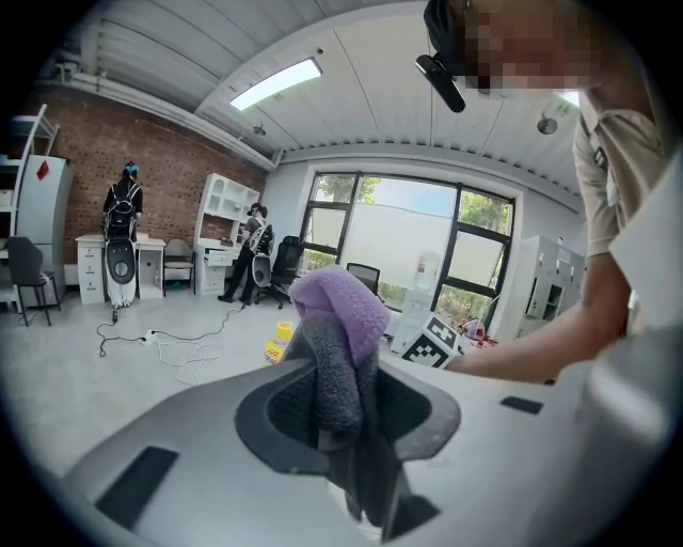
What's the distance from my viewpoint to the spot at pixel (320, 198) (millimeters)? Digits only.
3035
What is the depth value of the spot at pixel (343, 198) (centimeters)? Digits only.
284.7
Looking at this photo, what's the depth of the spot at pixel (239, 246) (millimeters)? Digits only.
2849
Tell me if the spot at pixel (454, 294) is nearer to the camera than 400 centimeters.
Yes
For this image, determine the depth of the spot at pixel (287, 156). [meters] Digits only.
2.812
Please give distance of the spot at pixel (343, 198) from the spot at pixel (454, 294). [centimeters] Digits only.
253.0
